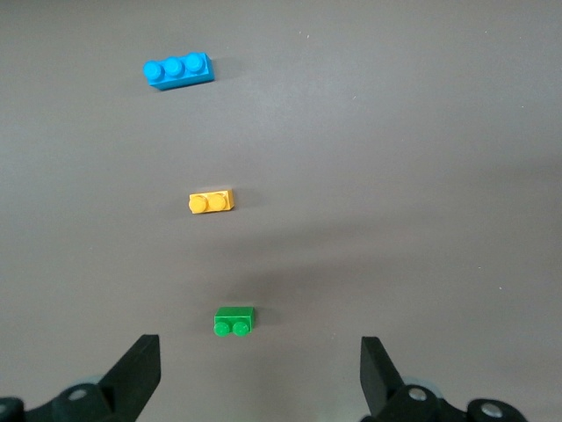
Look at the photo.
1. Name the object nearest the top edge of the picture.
It is a blue toy building brick with rounded studs.
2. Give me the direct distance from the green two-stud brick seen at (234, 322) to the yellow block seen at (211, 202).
207 millimeters.
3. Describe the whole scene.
Three toy bricks, one blue, one yellow-orange and one green, are spread out from top to bottom on a smooth grey surface. Two black gripper fingers reach in from the bottom corners, and the right side of the surface is mostly empty.
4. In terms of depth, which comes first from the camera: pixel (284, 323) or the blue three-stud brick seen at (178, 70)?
The blue three-stud brick seen at (178, 70).
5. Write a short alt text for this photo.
Three colourful toy bricks lie spread out on a plain grey surface in front of a robot gripper.
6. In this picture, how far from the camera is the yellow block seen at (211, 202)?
537 millimeters.
